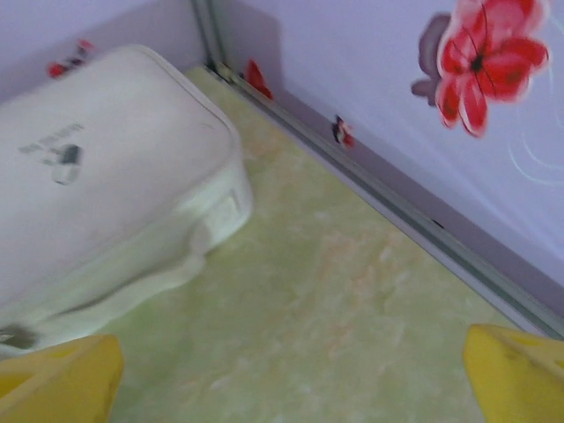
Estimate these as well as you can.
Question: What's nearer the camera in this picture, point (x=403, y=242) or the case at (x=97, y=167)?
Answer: The case at (x=97, y=167)

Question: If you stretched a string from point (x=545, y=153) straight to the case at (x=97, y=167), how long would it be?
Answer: 13.5 inches

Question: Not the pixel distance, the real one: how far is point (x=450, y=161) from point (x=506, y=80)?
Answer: 3.6 inches

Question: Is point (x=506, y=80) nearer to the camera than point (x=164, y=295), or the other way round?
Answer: Point (x=506, y=80)

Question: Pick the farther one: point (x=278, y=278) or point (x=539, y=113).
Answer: Point (x=278, y=278)

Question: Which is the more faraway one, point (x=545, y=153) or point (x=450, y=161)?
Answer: Point (x=450, y=161)

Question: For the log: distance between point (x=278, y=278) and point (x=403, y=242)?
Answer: 4.8 inches

